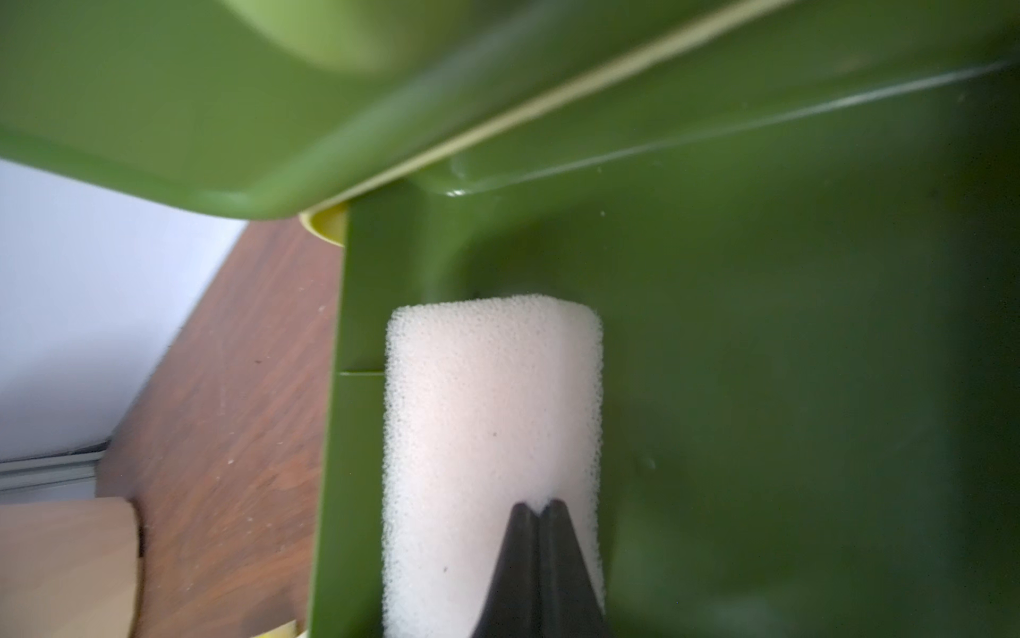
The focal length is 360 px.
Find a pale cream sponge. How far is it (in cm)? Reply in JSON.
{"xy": [494, 366], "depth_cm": 10.7}
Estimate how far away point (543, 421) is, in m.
0.100
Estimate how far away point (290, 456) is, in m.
0.250
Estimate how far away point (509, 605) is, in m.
0.063
